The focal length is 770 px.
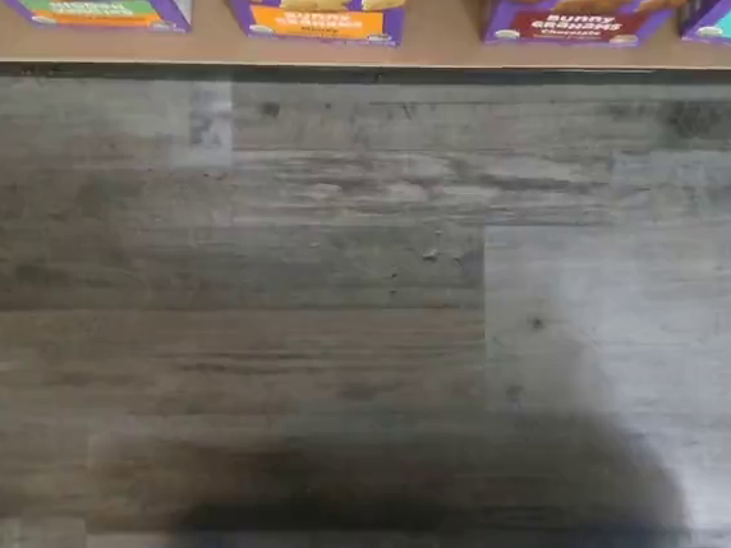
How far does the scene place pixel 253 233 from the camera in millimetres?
753

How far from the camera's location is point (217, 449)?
0.746 meters

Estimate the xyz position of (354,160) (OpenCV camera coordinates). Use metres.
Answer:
(-0.011, -0.111, 0.756)

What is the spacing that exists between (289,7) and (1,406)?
0.467 metres

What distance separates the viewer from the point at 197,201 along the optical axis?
0.755m

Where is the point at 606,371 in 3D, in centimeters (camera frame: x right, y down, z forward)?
(23.4, 9.4, 74.9)

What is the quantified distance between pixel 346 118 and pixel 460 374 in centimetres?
27.5

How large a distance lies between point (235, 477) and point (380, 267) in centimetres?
24.6

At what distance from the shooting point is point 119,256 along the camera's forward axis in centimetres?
75.3

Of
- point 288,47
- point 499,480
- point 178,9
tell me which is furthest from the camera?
point 499,480

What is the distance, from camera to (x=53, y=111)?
0.758m

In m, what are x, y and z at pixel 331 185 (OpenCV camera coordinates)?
(-0.033, -0.086, 0.755)

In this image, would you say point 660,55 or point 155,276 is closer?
point 660,55

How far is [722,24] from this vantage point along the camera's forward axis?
654 millimetres

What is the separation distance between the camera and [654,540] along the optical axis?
29.25 inches

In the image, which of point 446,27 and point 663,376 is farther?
point 663,376

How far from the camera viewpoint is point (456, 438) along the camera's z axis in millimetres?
746

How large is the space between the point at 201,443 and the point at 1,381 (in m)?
0.201

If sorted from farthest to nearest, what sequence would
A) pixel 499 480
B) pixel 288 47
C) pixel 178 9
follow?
pixel 499 480
pixel 288 47
pixel 178 9

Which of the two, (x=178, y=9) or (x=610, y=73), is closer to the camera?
(x=178, y=9)

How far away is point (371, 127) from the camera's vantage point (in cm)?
75.8

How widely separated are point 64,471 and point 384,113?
1.526 feet

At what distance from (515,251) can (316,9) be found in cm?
29.9
